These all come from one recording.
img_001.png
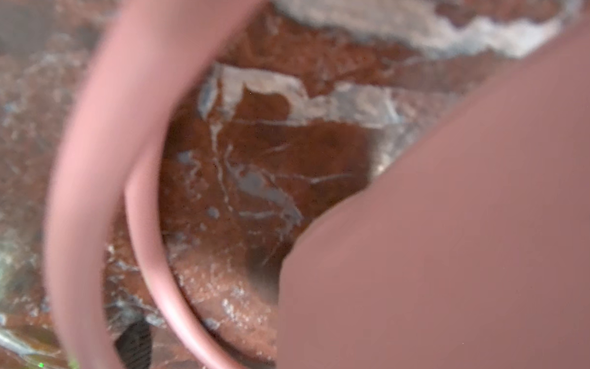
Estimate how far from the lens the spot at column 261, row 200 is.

Approximately 7.2 cm

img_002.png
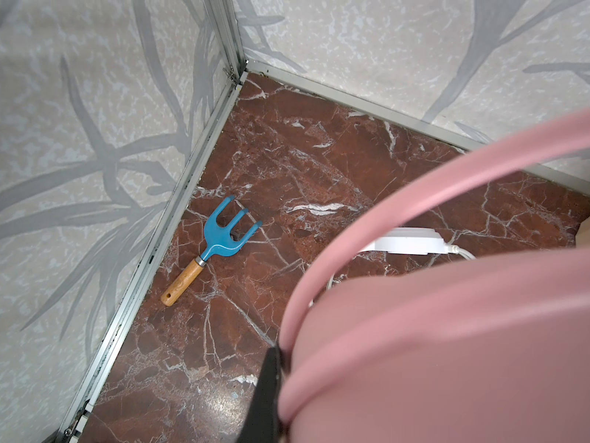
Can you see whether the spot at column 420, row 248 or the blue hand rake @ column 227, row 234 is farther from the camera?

The blue hand rake @ column 227, row 234

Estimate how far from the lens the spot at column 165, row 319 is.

Approximately 40.1 cm

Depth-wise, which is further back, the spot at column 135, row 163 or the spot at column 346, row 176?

The spot at column 346, row 176

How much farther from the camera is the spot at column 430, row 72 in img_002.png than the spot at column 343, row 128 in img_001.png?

32.9 cm

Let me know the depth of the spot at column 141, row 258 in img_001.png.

Approximately 7.5 cm

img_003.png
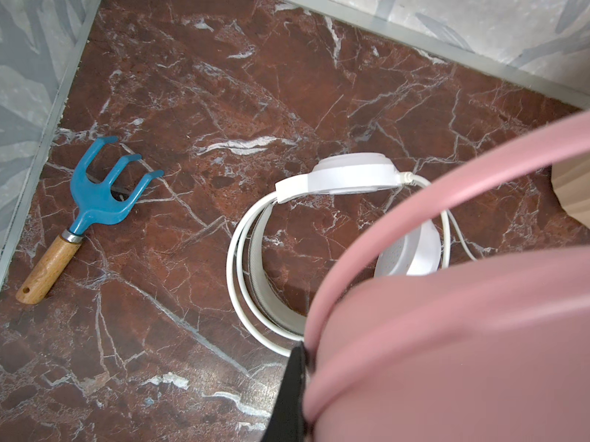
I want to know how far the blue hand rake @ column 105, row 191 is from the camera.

Approximately 29.4 cm

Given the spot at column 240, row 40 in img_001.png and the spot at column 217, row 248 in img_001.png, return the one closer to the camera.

The spot at column 240, row 40 in img_001.png

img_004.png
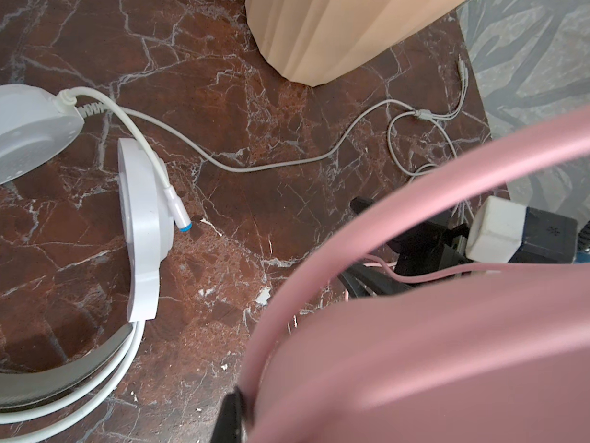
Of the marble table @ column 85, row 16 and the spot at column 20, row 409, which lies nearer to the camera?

The spot at column 20, row 409

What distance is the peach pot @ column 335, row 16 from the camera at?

Approximately 30.9 cm

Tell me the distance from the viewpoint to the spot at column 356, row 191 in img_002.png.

Approximately 44.0 cm

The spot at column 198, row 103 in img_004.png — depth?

Approximately 34.1 cm

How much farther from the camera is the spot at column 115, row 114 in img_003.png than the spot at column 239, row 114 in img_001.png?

26.1 cm

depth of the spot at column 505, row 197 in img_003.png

Approximately 31.8 cm

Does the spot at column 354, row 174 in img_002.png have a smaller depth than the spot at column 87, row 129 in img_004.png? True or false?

False

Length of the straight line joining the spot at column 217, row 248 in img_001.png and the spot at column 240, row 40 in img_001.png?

Approximately 4.7 cm

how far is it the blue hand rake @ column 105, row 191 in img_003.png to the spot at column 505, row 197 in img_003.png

Approximately 49.8 cm

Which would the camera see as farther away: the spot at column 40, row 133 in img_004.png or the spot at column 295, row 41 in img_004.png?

The spot at column 295, row 41 in img_004.png

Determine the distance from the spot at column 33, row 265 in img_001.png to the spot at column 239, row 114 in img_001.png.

Approximately 6.4 cm

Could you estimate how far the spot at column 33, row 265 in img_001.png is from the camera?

Approximately 7.5 cm

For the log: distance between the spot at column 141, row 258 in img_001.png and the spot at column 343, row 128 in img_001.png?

Approximately 5.4 cm

